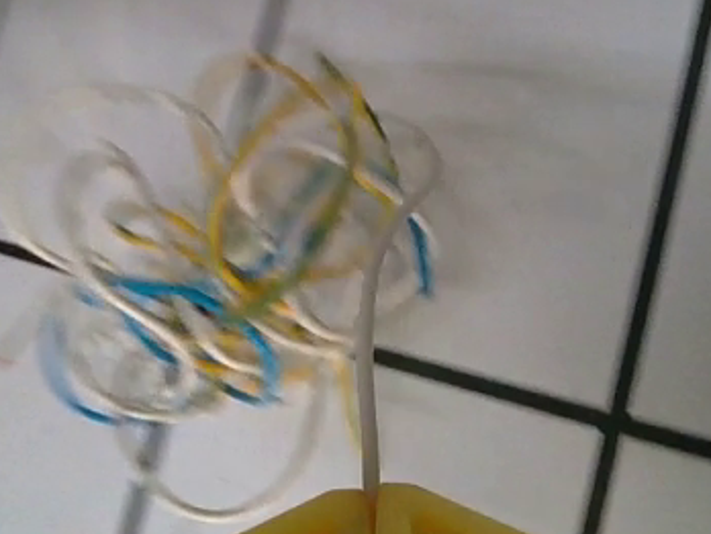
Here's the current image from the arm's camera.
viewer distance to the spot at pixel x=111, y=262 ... 20.7 cm
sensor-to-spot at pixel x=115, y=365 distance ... 20.1 cm
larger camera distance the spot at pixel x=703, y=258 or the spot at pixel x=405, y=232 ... the spot at pixel x=405, y=232
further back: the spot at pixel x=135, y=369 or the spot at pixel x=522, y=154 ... the spot at pixel x=135, y=369
